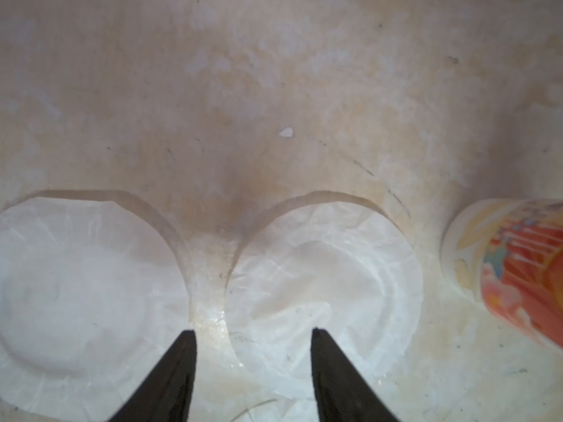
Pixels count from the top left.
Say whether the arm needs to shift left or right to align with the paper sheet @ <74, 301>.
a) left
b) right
a

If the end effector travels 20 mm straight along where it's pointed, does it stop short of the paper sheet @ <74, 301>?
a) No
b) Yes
b

